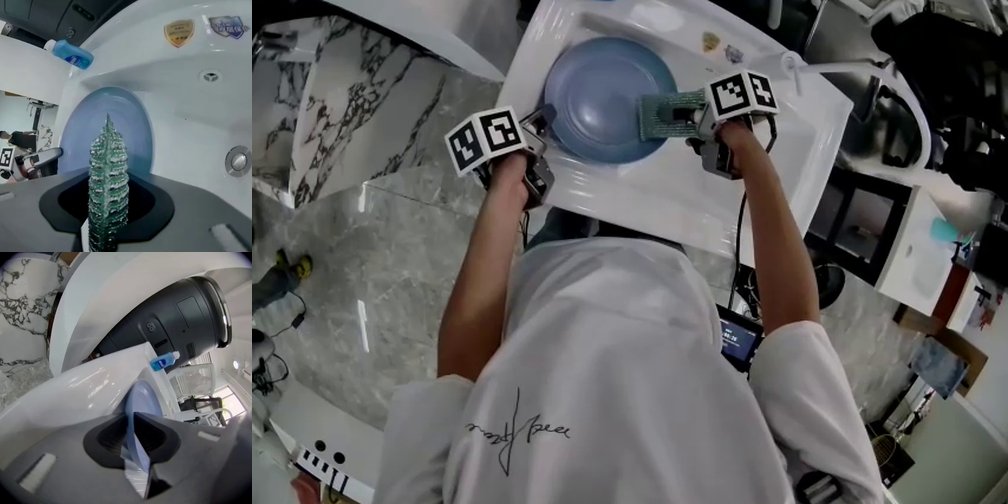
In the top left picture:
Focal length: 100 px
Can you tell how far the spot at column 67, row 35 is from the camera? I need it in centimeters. 27.7 cm
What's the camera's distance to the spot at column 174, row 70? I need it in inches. 4.1 in
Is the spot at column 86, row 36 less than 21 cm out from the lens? no
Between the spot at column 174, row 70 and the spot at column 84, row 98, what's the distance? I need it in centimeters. 19.1 cm
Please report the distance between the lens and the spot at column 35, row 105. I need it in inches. 25.9 in
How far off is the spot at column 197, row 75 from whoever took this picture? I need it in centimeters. 9.5 cm
